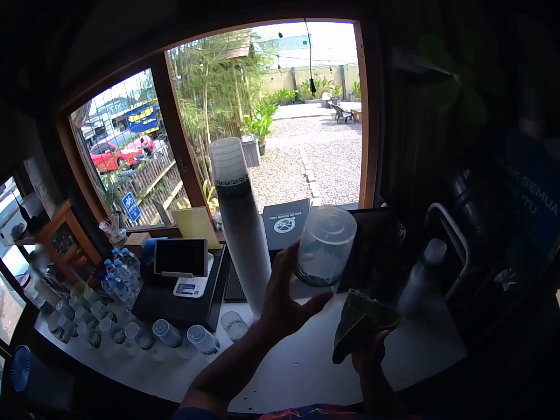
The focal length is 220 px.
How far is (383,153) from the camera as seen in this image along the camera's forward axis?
717mm

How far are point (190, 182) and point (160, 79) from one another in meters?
0.47

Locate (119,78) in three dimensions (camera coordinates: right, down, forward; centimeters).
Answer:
(-69.6, -57.3, 60.9)

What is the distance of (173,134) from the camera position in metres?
0.75

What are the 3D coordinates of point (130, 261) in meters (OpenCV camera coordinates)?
(-0.598, 0.214, 0.699)

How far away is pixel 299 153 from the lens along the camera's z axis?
195.75 inches

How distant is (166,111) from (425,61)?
0.96 meters

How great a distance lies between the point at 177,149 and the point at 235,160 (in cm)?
57.7

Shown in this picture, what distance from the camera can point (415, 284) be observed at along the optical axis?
519 mm

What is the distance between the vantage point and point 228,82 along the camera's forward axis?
12.145 feet

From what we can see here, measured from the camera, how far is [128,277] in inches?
25.93

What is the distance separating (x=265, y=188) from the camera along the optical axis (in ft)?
12.49

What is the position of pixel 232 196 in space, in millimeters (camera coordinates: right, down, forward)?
(-86, -25, 385)

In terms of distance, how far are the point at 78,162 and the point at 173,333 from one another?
1041mm

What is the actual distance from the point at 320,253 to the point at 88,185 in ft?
4.01

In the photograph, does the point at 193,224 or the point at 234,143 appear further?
the point at 193,224

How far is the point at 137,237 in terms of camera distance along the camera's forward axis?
816mm

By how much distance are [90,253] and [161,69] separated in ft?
3.14

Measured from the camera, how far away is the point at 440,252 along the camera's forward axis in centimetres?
44.1
